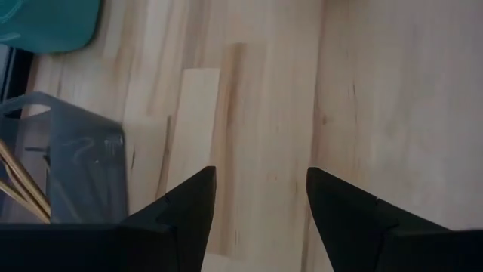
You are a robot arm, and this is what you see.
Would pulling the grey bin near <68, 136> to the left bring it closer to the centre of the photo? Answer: No
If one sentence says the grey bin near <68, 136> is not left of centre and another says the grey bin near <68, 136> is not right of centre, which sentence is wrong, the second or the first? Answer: The first
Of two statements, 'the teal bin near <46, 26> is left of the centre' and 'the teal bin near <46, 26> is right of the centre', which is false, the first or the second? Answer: The second
